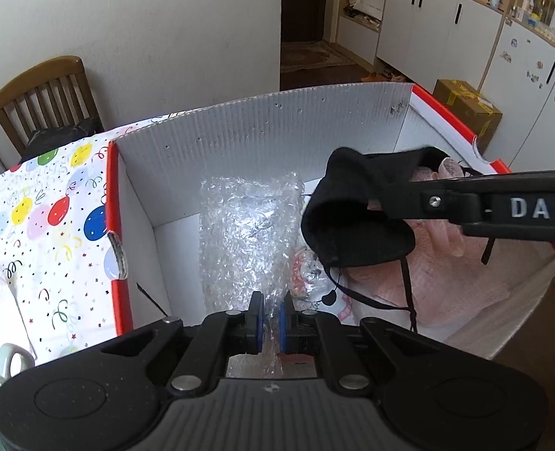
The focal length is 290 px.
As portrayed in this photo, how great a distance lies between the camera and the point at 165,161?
19.8 cm

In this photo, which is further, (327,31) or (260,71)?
(327,31)

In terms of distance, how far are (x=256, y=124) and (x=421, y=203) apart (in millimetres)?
141

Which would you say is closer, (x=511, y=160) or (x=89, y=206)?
(x=89, y=206)

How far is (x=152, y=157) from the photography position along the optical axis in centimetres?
19.0

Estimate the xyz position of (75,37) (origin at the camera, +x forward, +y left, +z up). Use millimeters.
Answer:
(594, 648, 615)

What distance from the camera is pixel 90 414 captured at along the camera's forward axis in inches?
1.50

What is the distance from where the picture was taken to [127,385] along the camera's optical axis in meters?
0.050

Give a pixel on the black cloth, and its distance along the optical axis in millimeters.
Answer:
(350, 213), 167 millimeters

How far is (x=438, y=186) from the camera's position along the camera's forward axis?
0.326 feet

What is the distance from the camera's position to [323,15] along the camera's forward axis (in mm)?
2159

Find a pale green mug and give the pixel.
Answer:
[7, 358]

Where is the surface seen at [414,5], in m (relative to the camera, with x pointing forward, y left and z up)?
(1.295, -0.904, 1.442)

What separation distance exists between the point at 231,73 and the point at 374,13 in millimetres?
1696

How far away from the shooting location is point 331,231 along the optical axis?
6.55 inches

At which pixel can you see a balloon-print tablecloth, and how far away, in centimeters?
(45, 213), 25.6 centimeters

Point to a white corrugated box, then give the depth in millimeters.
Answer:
(274, 129), 217 millimeters

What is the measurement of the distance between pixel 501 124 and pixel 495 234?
1.652 m

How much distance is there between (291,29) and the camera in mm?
2195

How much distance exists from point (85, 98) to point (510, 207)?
40.04 inches

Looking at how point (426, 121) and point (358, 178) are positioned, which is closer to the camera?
point (358, 178)
